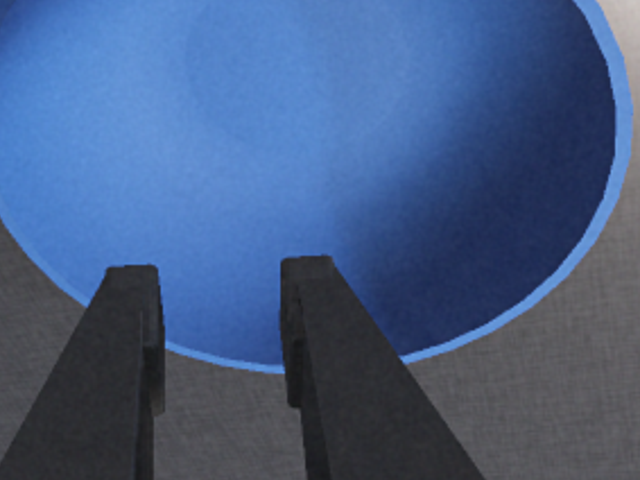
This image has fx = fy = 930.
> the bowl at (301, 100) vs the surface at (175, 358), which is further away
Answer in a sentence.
When the bowl at (301, 100) and the surface at (175, 358) are compared by camera distance, the farther is the surface at (175, 358).
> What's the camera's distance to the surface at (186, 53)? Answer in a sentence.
In camera coordinates, the surface at (186, 53) has a depth of 0.228 meters.
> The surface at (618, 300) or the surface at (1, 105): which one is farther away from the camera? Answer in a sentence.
Comparing the surface at (618, 300) with the surface at (1, 105), the object at greater depth is the surface at (618, 300).
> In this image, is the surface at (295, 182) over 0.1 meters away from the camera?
yes
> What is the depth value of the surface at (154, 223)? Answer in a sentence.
From the viewpoint of this photo, the surface at (154, 223) is 0.248 meters away.
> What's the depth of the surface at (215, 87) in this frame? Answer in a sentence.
The photo places the surface at (215, 87) at a depth of 0.235 meters.
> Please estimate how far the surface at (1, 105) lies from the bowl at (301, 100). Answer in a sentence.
The direct distance between the surface at (1, 105) and the bowl at (301, 100) works out to 0.076 meters.
